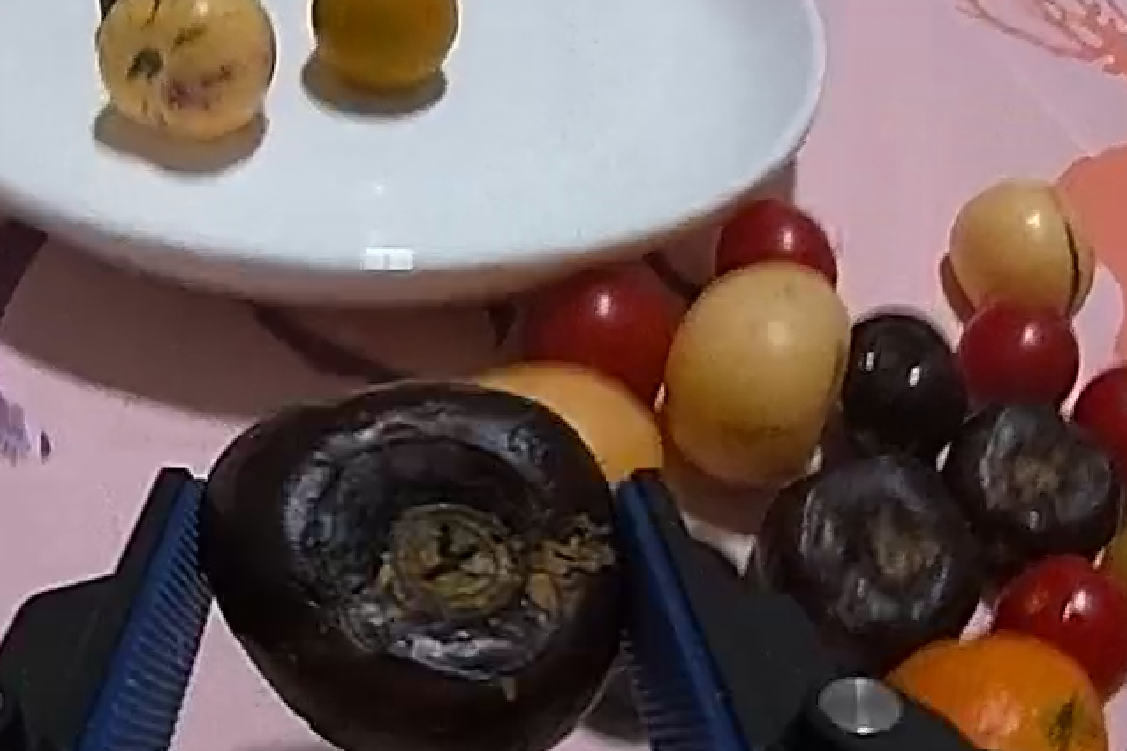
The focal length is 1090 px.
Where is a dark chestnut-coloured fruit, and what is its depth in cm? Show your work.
Pixel: (407, 553)
Opposite edges: (218, 603), (615, 556)
Size in the image = √((615 − 218)² + (603 − 556)²) = 400 px
Actual size ≈ 4.1 cm
Depth = focal length × actual size ÷ size in the image = 1090 × 4.1 ÷ 400 = 11.2 cm
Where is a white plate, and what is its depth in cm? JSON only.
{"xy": [633, 76], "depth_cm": 29.9}
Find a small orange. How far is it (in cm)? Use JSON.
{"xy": [1016, 698], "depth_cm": 13.3}
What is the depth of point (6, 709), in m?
0.074
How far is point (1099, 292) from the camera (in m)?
0.256
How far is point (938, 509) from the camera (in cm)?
17.8
